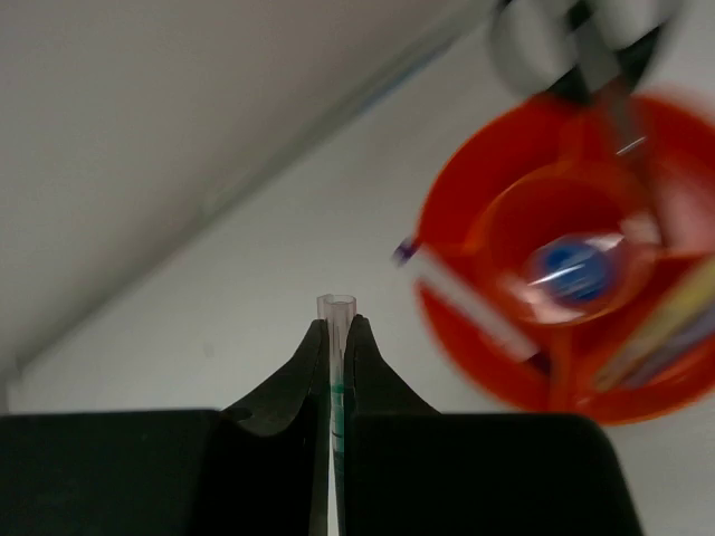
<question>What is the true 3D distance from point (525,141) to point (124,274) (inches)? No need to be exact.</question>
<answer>20 in</answer>
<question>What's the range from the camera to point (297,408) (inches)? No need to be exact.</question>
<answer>3 in</answer>
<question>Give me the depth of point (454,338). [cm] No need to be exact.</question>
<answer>24 cm</answer>
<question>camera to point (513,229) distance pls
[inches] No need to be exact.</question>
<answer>8 in</answer>
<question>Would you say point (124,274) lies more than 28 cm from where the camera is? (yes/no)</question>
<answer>yes</answer>
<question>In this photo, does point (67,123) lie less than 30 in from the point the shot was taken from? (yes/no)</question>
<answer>yes</answer>
